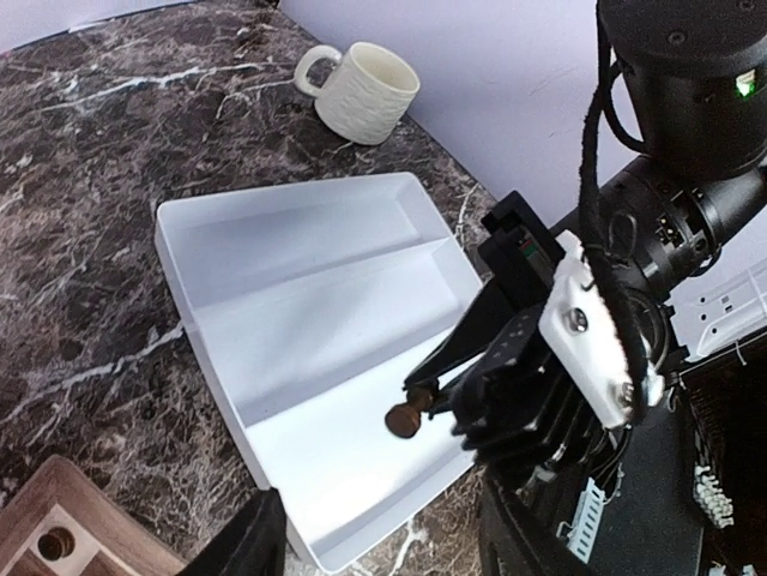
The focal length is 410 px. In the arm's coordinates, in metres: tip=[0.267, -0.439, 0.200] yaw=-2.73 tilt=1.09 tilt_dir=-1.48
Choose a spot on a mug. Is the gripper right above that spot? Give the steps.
Mug: pixel (368, 90)
Going straight down, the gripper lands at: (233, 514)
Offset right in the picture ~ 0.052 m
Offset up in the picture ~ 0.387 m
Picture right, in the arm's axes = (cos(yaw), sin(yaw)) = (cos(-2.73), sin(-2.73)) = (-0.916, -0.400)
Picture up, in the arm's axes = (-sin(yaw), cos(yaw)) = (0.400, -0.916)
Move = offset right * picture right + offset up * picture up = 0.052 * (-0.916, -0.400) + 0.387 * (0.400, -0.916) = (0.107, -0.375) m
Target = tip + move = (0.267, -0.439) + (0.107, -0.375) = (0.374, -0.814) m
Distance to move = sqrt(0.107**2 + (-0.375)**2) = 0.390 m
Lined up (within 0.02 m)? 0.390 >= 0.02, so no
